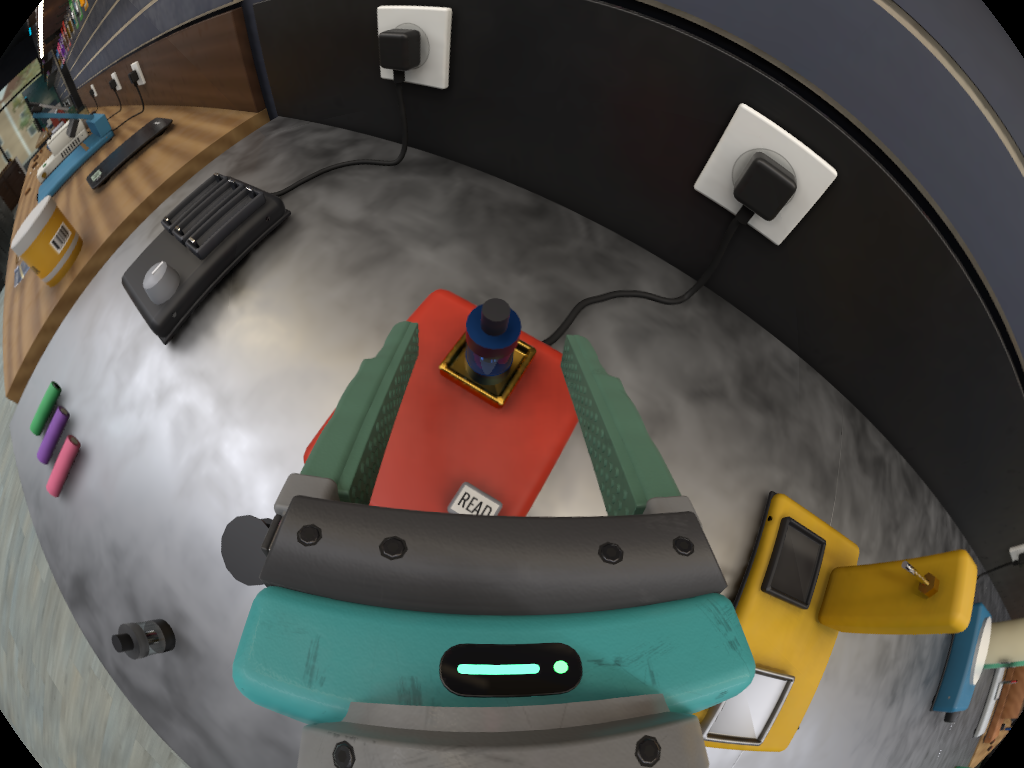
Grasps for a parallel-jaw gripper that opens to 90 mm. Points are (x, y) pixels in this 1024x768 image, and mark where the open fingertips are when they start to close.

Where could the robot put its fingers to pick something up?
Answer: [[54, 503], [82, 431]]

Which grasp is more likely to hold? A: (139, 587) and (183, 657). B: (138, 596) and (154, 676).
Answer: B

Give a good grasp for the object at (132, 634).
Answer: [[129, 620], [165, 654]]

